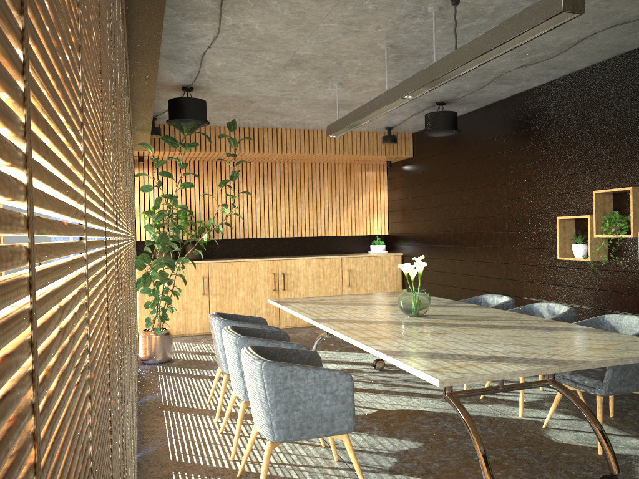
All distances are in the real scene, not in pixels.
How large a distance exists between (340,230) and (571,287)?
205 inches

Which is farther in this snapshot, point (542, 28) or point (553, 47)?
point (553, 47)

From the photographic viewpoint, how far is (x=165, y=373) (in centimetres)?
689

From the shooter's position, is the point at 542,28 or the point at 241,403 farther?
the point at 241,403

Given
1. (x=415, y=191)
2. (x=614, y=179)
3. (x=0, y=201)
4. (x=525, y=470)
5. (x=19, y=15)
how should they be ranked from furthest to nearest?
1. (x=415, y=191)
2. (x=614, y=179)
3. (x=525, y=470)
4. (x=19, y=15)
5. (x=0, y=201)

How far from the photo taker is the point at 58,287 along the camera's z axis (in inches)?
16.0

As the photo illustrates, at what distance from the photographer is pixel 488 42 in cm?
368

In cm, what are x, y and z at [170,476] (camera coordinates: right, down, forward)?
(-105, 168, 392)

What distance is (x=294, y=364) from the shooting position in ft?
11.2

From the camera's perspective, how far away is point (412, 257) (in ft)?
33.8

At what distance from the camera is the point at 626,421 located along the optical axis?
4804mm

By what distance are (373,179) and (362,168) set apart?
13.2 inches

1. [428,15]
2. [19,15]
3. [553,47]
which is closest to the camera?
[19,15]

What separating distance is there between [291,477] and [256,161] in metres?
7.24

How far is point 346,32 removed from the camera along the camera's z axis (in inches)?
196

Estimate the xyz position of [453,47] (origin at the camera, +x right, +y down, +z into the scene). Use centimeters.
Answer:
(131, -189, 543)

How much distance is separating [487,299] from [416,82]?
9.69 ft

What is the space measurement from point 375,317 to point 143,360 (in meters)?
3.85

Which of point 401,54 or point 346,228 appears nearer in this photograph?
point 401,54

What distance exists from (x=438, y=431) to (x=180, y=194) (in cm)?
682

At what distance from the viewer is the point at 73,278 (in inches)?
19.6

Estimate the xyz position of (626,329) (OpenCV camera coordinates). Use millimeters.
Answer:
(2572, 755, 4632)

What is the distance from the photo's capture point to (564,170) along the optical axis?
6580 mm
